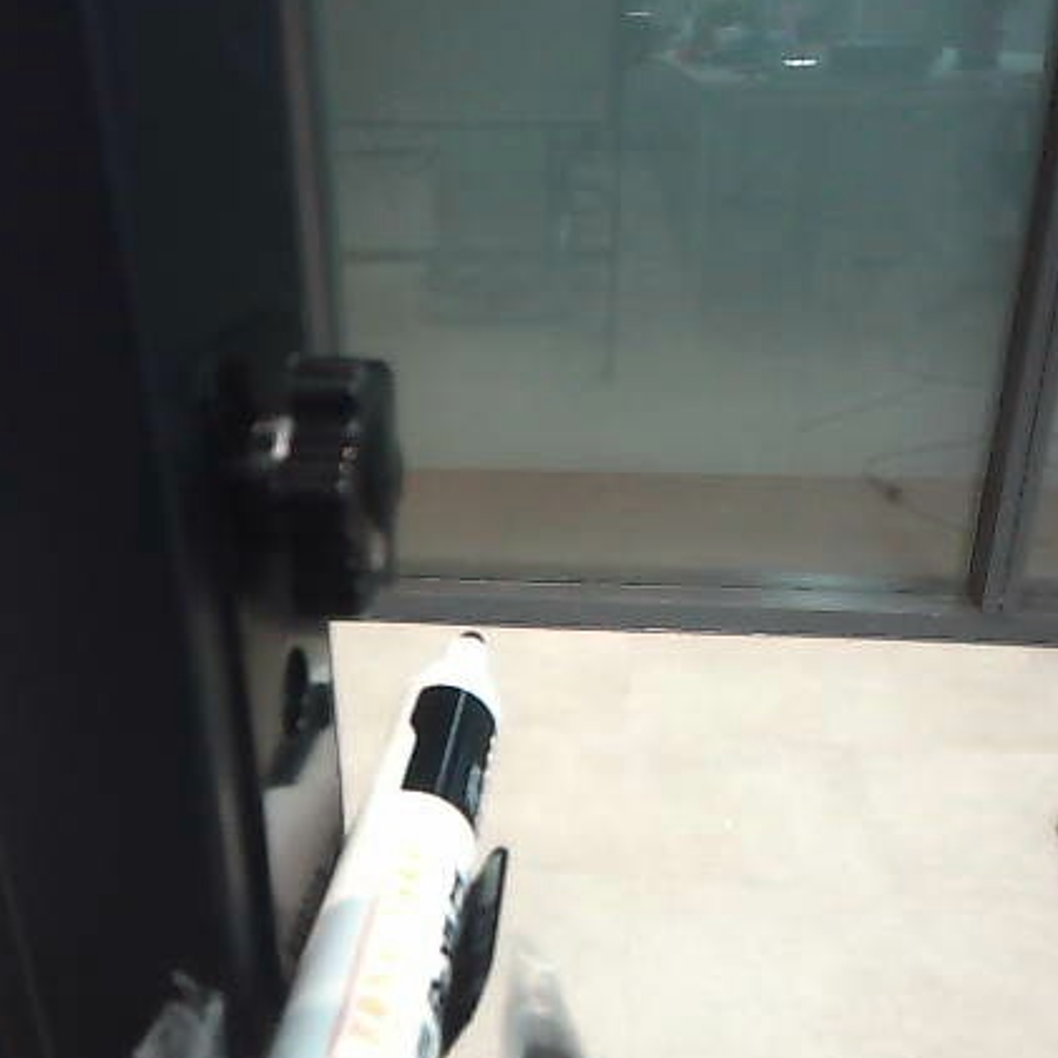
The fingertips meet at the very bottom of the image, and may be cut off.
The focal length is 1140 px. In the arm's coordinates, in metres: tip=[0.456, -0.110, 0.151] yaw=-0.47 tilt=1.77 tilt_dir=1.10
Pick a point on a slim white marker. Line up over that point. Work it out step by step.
Slim white marker: pixel (385, 953)
Where the gripper would land: (369, 1051)
Gap right in the picture ~ 0.001 m
Gap up in the picture ~ 0.012 m
Picture right, in the arm's axes = (cos(yaw), sin(yaw)) = (cos(-0.47), sin(-0.47)) = (0.892, -0.453)
Picture up, in the arm's axes = (-sin(yaw), cos(yaw)) = (0.453, 0.892)
Move = gap right * picture right + gap up * picture up = 0.001 * (0.892, -0.453) + 0.012 * (0.453, 0.892) = (0.006, 0.010) m
Target = tip + move = (0.456, -0.110) + (0.006, 0.010) = (0.462, -0.100) m
Distance to move = sqrt(0.006**2 + 0.010**2) = 0.012 m
Already lined up (within 0.02 m)? 0.012 < 0.02, so yes
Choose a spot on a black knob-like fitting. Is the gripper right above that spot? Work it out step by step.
Black knob-like fitting: pixel (312, 461)
Where the gripper would land: (369, 1051)
Gap right in the picture ~ -0.004 m
Gap up in the picture ~ 0.010 m
Picture right, in the arm's axes = (cos(yaw), sin(yaw)) = (cos(-0.47), sin(-0.47)) = (0.892, -0.453)
Picture up, in the arm's axes = (-sin(yaw), cos(yaw)) = (0.453, 0.892)
Move = gap right * picture right + gap up * picture up = -0.004 * (0.892, -0.453) + 0.010 * (0.453, 0.892) = (0.001, 0.011) m
Target = tip + move = (0.456, -0.110) + (0.001, 0.011) = (0.457, -0.099) m
Distance to move = sqrt(0.001**2 + 0.011**2) = 0.011 m
Lined up (within 0.02 m)? 0.011 < 0.02, so yes
